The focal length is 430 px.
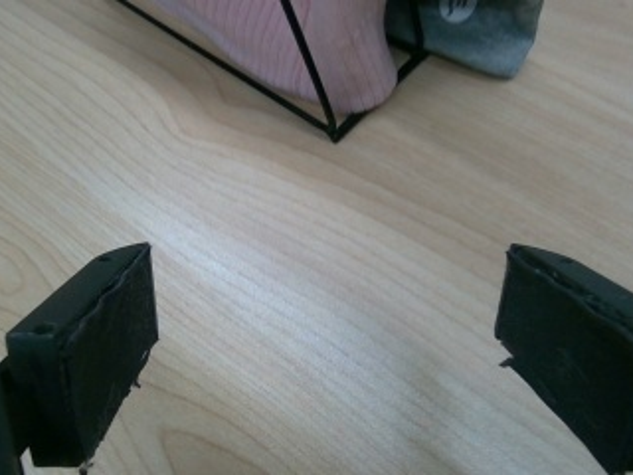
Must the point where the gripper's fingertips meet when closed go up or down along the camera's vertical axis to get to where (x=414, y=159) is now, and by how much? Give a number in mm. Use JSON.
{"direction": "up", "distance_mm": 39}

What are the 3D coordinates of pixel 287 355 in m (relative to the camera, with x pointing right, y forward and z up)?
(-0.010, 0.145, -0.040)

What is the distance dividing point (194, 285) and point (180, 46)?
0.135 metres

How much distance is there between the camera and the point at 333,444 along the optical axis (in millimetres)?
131

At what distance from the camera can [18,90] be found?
20.7cm

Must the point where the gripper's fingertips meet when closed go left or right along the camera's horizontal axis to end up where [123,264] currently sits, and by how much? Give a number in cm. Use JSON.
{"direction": "left", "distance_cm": 3.9}

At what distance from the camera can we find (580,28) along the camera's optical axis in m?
0.215

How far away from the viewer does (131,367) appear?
0.083m

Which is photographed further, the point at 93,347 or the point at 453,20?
the point at 453,20

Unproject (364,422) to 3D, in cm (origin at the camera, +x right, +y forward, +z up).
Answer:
(1.5, 13.4, -5.7)

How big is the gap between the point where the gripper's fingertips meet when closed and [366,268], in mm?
50

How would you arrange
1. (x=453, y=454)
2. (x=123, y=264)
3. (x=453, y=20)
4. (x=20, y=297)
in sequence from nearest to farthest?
(x=123, y=264)
(x=453, y=454)
(x=20, y=297)
(x=453, y=20)

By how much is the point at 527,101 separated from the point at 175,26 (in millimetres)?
180

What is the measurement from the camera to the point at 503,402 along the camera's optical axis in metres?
0.137

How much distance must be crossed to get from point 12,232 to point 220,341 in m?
0.102

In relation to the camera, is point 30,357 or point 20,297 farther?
point 20,297

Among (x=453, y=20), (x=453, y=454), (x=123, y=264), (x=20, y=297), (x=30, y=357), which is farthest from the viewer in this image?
(x=453, y=20)

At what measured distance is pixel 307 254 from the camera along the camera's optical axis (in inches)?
6.39

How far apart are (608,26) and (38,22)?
0.978 feet

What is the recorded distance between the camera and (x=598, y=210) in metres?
0.169

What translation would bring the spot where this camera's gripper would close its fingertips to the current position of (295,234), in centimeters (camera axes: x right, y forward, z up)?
(-1.0, 5.3, 0.8)

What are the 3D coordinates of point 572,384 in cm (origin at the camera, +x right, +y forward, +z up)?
(4.5, 7.9, -2.6)

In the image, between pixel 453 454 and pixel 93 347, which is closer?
pixel 93 347

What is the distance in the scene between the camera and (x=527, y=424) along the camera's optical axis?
0.134 m

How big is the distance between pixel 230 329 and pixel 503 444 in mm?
92

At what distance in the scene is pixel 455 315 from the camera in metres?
0.150
